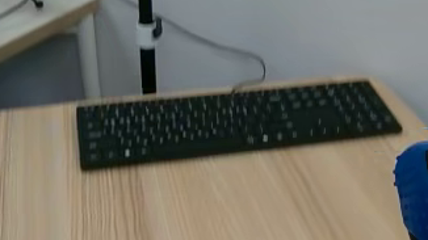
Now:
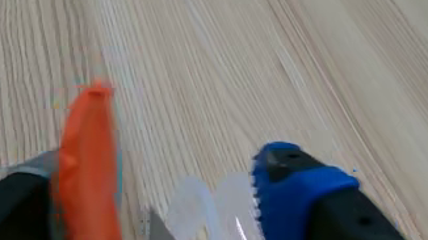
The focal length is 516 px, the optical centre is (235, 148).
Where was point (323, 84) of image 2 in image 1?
out of view
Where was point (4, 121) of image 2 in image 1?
out of view
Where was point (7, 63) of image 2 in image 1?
out of view
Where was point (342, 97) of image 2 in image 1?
out of view
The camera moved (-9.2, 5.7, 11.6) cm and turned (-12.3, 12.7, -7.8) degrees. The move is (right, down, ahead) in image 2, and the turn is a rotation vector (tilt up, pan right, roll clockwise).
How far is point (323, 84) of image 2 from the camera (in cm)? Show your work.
Same point in image 1: out of view, so can't triangulate
Depth by eye ≈ 40.1 cm
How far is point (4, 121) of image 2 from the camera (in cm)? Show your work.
Same point in image 1: out of view, so can't triangulate
Depth by eye ≈ 29.0 cm
